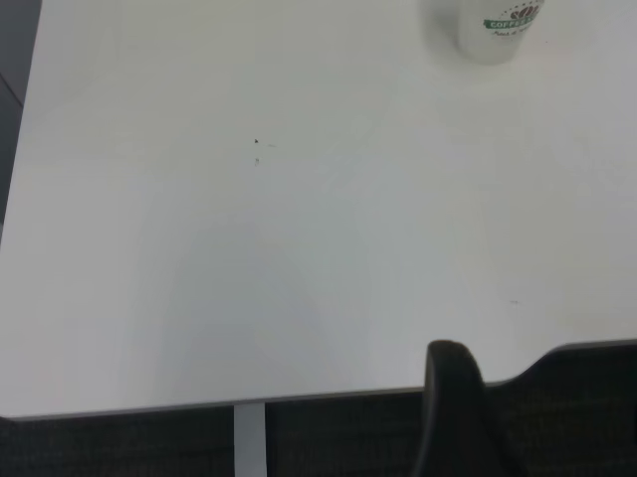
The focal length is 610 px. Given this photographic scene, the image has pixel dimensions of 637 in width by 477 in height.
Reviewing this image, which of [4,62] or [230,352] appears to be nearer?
[230,352]

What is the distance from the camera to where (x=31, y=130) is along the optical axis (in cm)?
57.1

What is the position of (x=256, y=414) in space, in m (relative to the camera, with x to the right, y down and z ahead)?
(-0.148, 0.366, 1.318)

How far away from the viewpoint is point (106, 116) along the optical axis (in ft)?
1.891

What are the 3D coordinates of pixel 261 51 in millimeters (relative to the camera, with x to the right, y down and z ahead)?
(-63, -194, 608)

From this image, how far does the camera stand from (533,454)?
125.4 centimetres

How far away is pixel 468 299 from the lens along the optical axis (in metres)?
0.495

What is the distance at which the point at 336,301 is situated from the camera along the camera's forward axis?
49.6cm

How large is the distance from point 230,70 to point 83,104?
0.468 feet

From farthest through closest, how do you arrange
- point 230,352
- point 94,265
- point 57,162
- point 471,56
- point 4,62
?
point 4,62 > point 471,56 > point 57,162 > point 94,265 > point 230,352

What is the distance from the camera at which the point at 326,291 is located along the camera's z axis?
500 mm

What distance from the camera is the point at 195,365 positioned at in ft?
1.562

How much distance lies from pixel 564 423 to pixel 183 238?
3.434 ft

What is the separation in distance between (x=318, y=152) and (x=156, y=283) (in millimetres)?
184

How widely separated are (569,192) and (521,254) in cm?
7.8

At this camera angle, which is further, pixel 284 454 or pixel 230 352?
pixel 284 454

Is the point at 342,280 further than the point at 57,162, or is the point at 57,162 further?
the point at 57,162

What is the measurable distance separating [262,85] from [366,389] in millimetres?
306

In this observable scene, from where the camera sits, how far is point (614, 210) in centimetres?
52.7

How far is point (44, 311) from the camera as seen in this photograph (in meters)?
0.497

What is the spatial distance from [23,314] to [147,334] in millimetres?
104

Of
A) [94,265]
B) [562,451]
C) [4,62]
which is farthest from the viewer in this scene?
[562,451]

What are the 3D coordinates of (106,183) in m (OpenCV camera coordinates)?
(-0.195, -0.056, 0.546)
